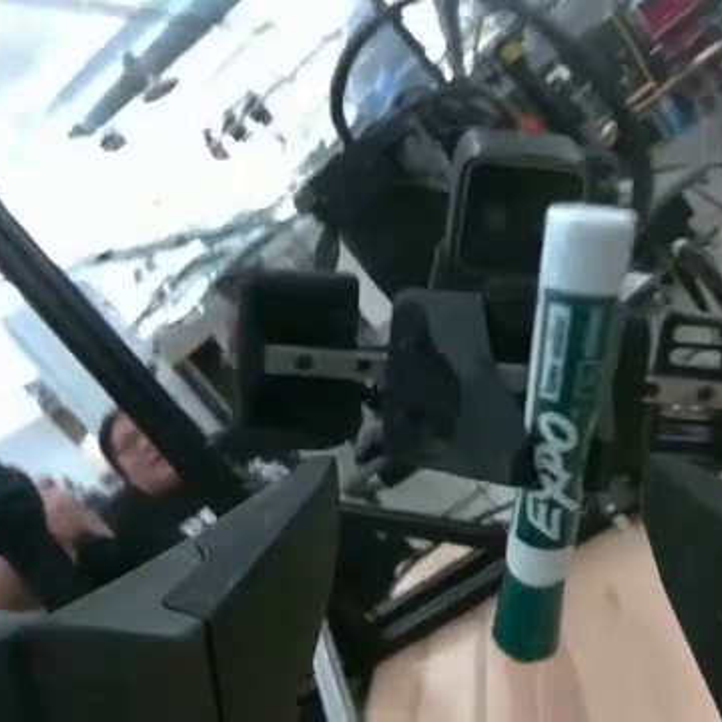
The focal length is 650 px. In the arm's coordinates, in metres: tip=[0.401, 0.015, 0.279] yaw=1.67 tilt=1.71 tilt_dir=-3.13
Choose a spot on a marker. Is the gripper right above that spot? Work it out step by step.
Marker: pixel (588, 247)
Spot straight below the gripper: below the picture
Error right in the picture: about 0.039 m
Error up in the picture: about 0.030 m
Picture right, in the arm's axes = (cos(yaw), sin(yaw)) = (cos(1.67), sin(1.67)) = (-0.099, 0.995)
Picture up, in the arm's axes = (-sin(yaw), cos(yaw)) = (-0.995, -0.099)
Move = error right * picture right + error up * picture up = 0.039 * (-0.099, 0.995) + 0.030 * (-0.995, -0.099) = (-0.034, 0.036) m
Goal = tip + move = (0.401, 0.015) + (-0.034, 0.036) = (0.367, 0.051) m
Distance to move = sqrt((-0.034)^2 + 0.036^2) = 0.050 m
Lined up (within 0.02 m)? 0.050 >= 0.02, so no
